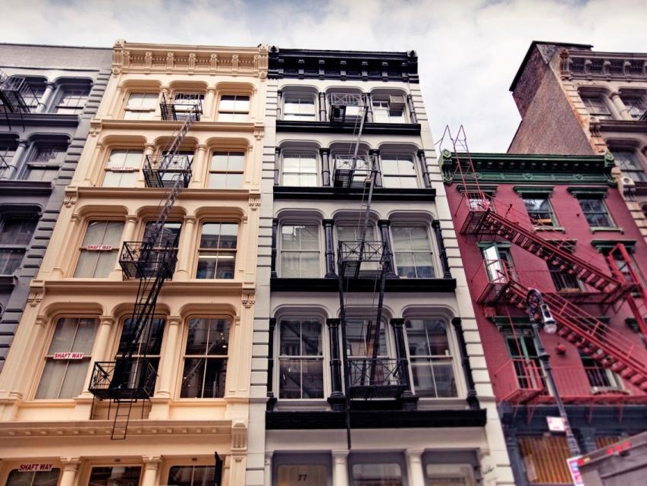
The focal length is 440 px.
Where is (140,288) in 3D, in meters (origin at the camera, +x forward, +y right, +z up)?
(13.87, -5.82, -1.43)

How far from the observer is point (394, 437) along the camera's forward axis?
12.5 m

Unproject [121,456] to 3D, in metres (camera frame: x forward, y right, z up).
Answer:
(11.77, -5.45, -5.76)

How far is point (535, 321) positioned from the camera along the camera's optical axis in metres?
11.6

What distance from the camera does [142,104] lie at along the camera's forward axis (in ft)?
67.5

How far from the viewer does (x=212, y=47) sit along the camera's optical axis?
2172cm

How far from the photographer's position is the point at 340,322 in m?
14.4

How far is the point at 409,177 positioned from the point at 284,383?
1016 centimetres

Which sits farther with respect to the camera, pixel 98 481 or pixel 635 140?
pixel 635 140

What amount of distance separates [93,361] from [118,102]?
1244cm

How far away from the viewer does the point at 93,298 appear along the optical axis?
47.0ft

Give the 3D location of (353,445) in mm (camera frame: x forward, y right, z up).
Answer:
(12281, 823, -5643)

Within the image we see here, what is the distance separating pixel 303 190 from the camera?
17.4 meters

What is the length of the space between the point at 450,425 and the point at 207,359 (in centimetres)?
754

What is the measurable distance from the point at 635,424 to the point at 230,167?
16.7m

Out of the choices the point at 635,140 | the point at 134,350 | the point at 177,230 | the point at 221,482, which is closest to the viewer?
the point at 221,482

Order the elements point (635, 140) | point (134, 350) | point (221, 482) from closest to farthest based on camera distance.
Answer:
1. point (221, 482)
2. point (134, 350)
3. point (635, 140)

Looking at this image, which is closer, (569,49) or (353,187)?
(353,187)

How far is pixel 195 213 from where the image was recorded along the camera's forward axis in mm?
16531

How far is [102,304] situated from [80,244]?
3.19 meters

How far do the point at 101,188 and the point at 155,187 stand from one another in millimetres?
1972

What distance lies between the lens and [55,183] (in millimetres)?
17046

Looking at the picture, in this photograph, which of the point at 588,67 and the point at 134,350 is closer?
the point at 134,350
